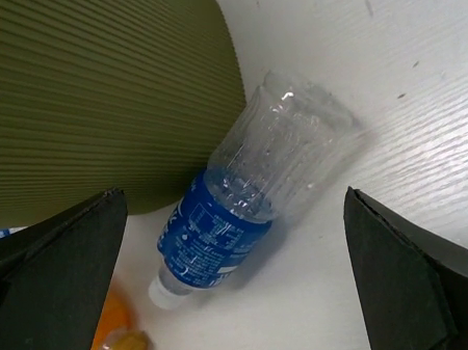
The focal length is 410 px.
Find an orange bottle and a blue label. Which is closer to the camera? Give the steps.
Orange bottle: pixel (119, 349), depth ~ 36.3 cm
Blue label: pixel (204, 241), depth ~ 27.9 cm
Comparison: 27.9 < 36.3
Closer: blue label
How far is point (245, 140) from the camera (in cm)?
30.8
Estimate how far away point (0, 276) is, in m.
0.076
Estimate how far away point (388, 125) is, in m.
0.266
